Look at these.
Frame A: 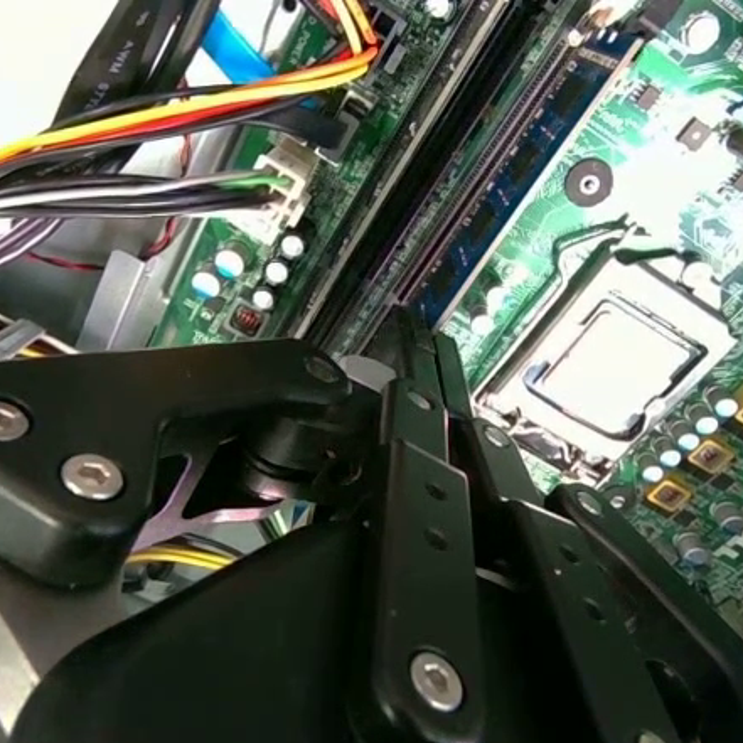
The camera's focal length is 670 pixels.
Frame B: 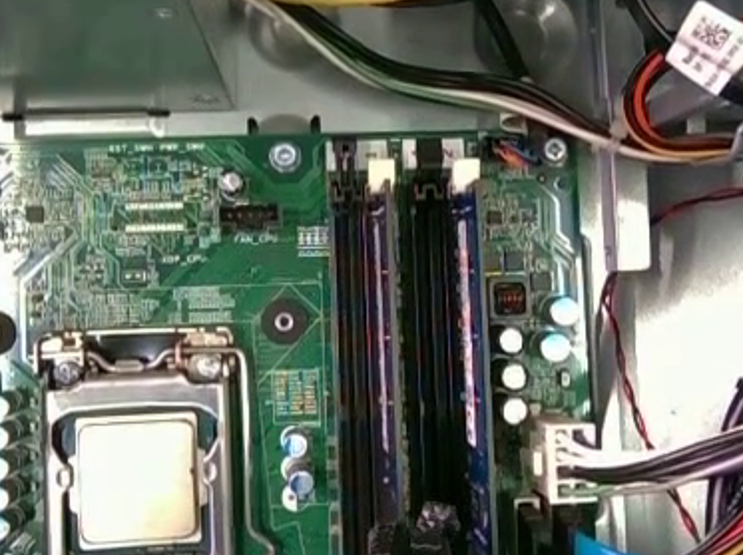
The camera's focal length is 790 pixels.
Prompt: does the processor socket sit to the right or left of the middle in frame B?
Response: left

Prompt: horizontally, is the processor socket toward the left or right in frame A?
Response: right

